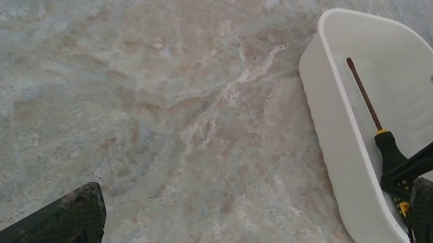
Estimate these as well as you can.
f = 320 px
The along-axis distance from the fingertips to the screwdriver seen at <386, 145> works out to 0.184 m.
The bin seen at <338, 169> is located 0.187 m from the end effector's fingertips.
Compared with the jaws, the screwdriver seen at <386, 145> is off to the right.
